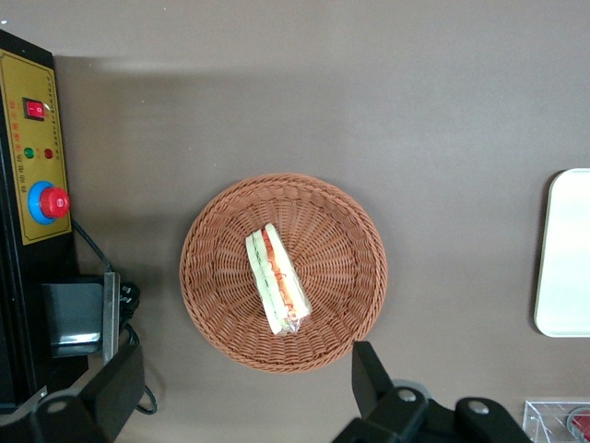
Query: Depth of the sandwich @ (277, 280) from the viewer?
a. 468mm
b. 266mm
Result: a
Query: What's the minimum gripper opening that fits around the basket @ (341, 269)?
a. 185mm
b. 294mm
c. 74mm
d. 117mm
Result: b
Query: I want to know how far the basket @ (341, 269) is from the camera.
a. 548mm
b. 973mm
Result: a
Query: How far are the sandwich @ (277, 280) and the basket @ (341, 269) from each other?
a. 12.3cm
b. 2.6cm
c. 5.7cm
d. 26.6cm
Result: a
